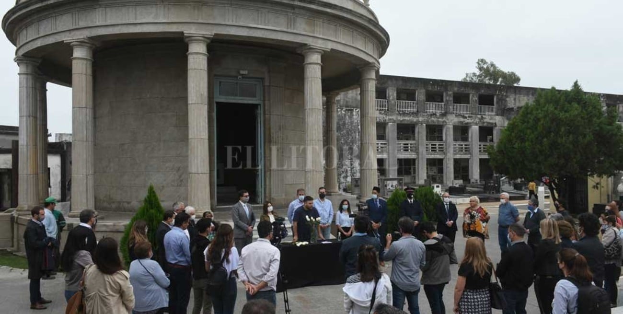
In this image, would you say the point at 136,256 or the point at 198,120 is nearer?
the point at 136,256

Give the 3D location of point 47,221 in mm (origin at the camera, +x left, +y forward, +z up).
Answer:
(5599, 10445, -1360)

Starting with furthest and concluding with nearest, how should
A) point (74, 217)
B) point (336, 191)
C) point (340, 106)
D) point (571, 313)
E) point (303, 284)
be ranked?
point (340, 106)
point (336, 191)
point (74, 217)
point (303, 284)
point (571, 313)

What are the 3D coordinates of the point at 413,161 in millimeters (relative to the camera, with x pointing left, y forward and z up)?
(-9792, 47406, -461)

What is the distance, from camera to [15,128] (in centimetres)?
4062

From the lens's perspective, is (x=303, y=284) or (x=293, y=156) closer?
(x=303, y=284)

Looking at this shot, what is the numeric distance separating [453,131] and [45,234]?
45079mm

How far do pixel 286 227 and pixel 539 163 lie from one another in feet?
41.4

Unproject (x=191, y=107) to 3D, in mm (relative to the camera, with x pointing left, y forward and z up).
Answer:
(3350, 13758, 1377)

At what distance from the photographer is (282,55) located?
58.6 feet

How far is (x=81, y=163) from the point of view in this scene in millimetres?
13875

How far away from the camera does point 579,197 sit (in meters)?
24.0

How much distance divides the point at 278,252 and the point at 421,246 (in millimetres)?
1988

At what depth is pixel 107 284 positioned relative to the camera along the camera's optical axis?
4977 mm

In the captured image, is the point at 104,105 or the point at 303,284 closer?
the point at 303,284

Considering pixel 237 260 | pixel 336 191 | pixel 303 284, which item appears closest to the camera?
pixel 237 260

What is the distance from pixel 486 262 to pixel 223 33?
10613 mm

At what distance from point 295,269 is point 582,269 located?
232 inches

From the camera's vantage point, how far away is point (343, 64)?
19406 millimetres

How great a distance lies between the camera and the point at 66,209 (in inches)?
748

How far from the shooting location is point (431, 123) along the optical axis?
4684cm

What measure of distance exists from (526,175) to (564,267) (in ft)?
59.5

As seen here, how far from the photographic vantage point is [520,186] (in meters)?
42.7
